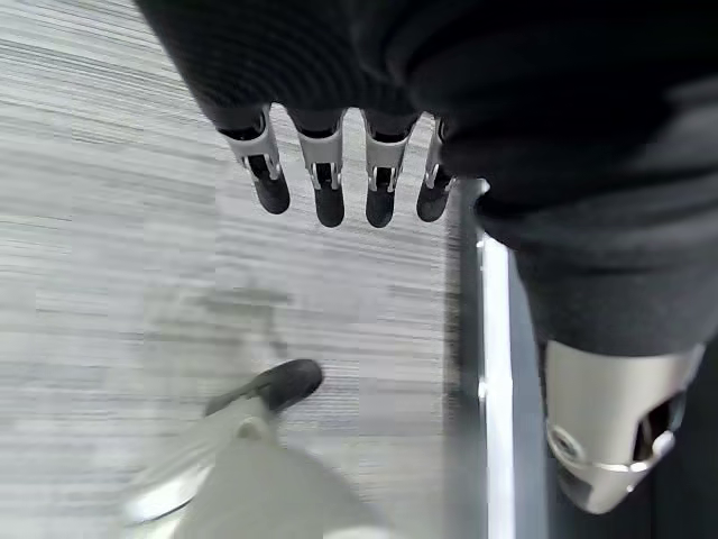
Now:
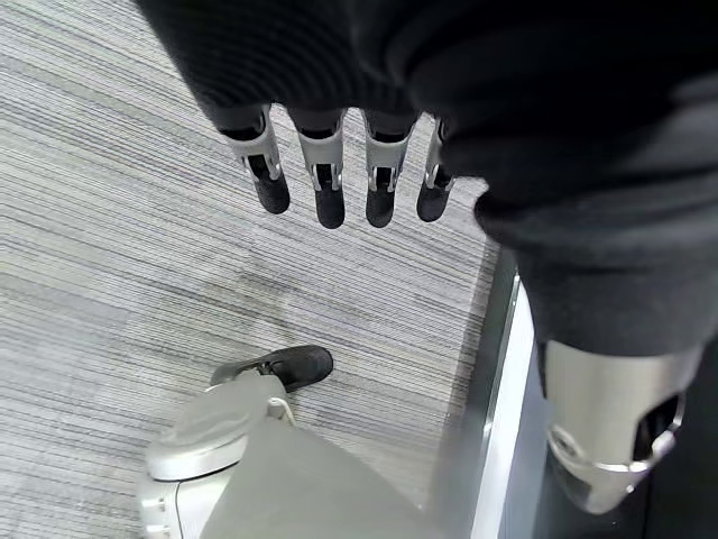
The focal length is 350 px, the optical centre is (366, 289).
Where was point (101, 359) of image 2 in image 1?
[87, 423]
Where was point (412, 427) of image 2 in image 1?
[412, 414]
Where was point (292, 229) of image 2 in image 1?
[251, 248]
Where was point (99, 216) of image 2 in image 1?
[47, 279]
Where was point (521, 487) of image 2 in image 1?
[523, 450]
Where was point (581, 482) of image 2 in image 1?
on the gripper
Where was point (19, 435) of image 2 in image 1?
[24, 515]
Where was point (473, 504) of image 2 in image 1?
[482, 476]
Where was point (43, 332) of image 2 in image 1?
[20, 410]
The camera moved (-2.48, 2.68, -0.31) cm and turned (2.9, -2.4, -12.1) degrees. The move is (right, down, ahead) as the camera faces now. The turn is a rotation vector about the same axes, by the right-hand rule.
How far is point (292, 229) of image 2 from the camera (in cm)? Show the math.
In image 1: (251, 248)
Lens distortion: small
With the camera's turn undone = (251, 248) rotated by (-2.9, 2.4, 12.1) degrees = (277, 245)
Shift in y = 245 - 229 = 16 px
Pixels from centre = 245 - 289 = -44 px
Depth = (focal length * move down - pixels from centre * move ahead) / shift = (350 * 2.68 - (-44) * (-0.31)) / 16 = (938 - 13.64) / 16 = 924.36 / 16 = 57.8 cm
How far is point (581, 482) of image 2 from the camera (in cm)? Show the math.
In image 1: it moves with the camera, so can't triangulate
Depth by eye ≈ 8.2 cm
